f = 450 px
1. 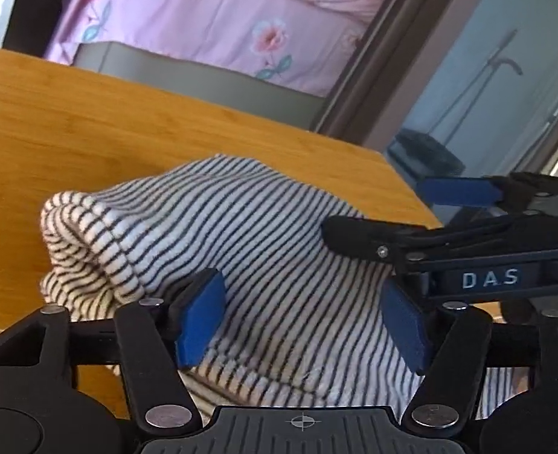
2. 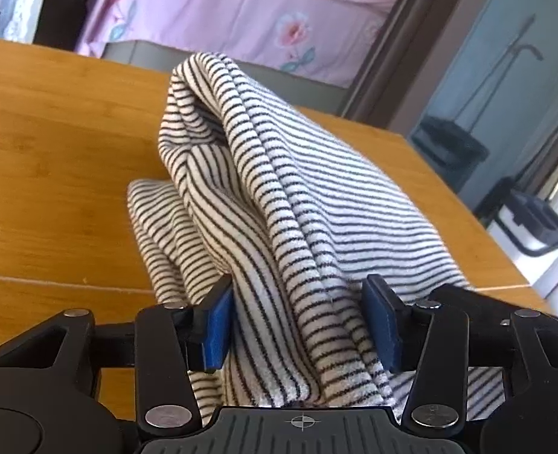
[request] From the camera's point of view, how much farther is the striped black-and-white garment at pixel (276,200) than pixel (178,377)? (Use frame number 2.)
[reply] 0.2 feet
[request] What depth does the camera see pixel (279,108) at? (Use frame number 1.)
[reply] 5.0 feet
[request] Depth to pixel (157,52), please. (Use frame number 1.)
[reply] 3.9 feet
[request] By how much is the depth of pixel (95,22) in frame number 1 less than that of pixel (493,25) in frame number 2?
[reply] 1.4 feet
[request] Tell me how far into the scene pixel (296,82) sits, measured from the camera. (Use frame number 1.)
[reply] 4.8 feet
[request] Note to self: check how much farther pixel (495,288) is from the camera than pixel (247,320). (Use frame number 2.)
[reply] 0.8 feet
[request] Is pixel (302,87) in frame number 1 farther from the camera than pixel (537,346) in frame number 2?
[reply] yes
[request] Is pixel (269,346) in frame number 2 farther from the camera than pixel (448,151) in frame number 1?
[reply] no
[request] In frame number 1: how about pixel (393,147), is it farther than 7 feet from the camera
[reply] no
